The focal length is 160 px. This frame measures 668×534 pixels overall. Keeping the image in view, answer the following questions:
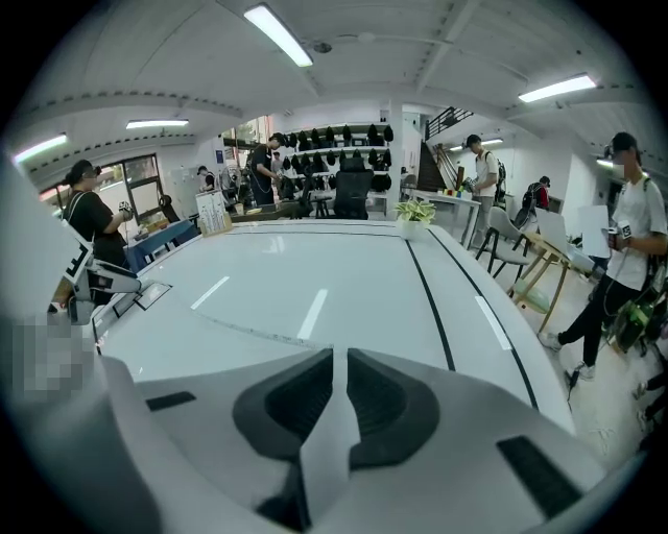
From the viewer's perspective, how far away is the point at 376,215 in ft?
10.799

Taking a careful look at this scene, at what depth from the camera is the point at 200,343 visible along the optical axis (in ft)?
0.414

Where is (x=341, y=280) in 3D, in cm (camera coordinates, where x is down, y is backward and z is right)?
(1.1, -21.1, 0.7)

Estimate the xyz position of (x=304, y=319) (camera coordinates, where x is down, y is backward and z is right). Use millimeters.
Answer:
(50, -157, -34)

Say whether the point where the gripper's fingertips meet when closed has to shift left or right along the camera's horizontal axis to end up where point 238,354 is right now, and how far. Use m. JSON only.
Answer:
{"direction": "left", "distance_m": 0.084}

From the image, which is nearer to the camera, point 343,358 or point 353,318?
point 343,358

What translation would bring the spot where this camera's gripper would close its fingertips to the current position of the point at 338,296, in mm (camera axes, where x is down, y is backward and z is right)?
(-24, -78, 9)

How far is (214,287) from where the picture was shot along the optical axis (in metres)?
0.207

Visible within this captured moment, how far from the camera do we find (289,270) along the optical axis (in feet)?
0.776

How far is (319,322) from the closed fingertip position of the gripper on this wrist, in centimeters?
4.8

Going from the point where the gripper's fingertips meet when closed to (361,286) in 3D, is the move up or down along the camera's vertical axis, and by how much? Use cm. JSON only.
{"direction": "up", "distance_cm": 3.5}

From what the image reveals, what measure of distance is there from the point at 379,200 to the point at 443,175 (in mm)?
4167

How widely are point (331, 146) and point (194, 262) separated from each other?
10.066 feet

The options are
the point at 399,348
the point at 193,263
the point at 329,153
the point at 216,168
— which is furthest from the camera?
the point at 216,168

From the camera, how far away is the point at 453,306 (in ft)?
0.516

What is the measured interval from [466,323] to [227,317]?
265 mm

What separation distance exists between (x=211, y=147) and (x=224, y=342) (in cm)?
613.9

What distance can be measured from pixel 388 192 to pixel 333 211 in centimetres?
152.2

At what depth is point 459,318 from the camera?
14.2cm

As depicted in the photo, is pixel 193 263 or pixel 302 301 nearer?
pixel 302 301

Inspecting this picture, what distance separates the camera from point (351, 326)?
0.147m

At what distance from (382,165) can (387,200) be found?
724 millimetres

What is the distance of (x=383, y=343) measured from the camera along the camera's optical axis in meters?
0.129

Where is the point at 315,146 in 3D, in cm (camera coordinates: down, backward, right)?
(-229.4, -242.3, -38.7)

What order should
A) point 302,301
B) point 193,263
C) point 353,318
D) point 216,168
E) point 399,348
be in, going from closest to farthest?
point 399,348
point 353,318
point 302,301
point 193,263
point 216,168

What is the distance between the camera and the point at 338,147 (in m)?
2.351

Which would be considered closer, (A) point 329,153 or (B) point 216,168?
(A) point 329,153
